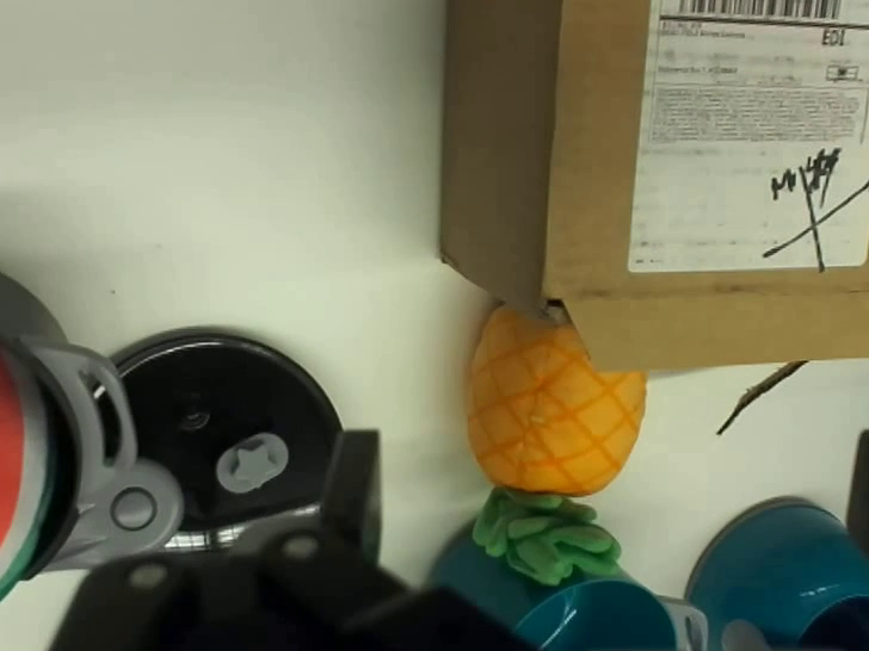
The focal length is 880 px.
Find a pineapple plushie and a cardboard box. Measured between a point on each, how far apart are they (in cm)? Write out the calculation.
Pineapple plushie: at (553, 411), depth ≈ 36.4 cm
Cardboard box: at (548, 90), depth ≈ 28.9 cm
Difference in the image plane ≈ 11.2 cm
Depth difference = 36.4 − 28.9 = 7.5 cm
Total distance = √(difference in the image plane² + depth difference²) = √(11.2² + 7.5²) = 13.5 cm
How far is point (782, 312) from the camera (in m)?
0.332
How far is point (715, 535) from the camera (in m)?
0.533
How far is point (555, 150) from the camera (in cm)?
29.0
